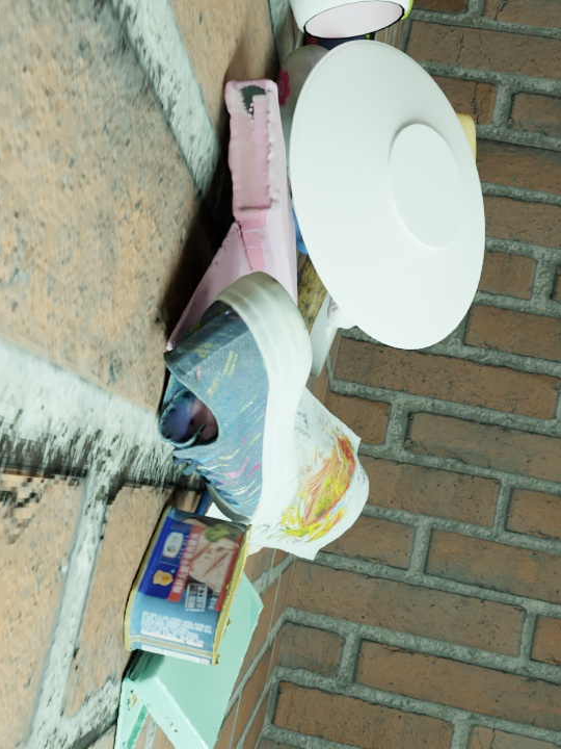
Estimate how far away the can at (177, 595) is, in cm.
60.9
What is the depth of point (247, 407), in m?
0.540
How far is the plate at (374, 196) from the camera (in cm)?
69.7
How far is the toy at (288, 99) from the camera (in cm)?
74.1
